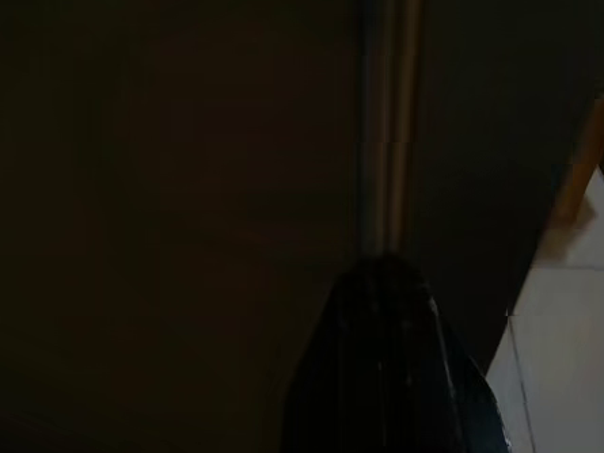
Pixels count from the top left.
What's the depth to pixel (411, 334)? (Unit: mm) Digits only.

80

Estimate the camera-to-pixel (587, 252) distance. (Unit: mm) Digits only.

850

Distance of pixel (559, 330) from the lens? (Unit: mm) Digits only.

804

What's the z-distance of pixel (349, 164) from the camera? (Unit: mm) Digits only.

100

